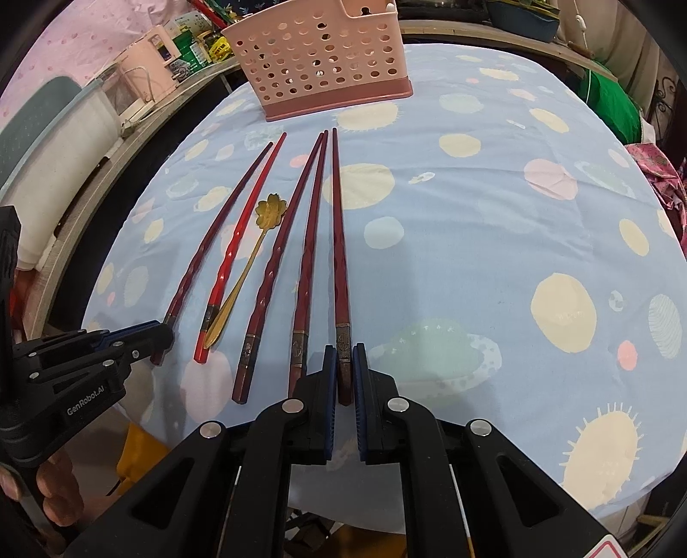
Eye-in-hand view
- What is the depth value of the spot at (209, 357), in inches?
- That's 6.0 inches.
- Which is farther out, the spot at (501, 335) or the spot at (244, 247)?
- The spot at (244, 247), by depth.
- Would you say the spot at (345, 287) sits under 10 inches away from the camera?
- Yes.
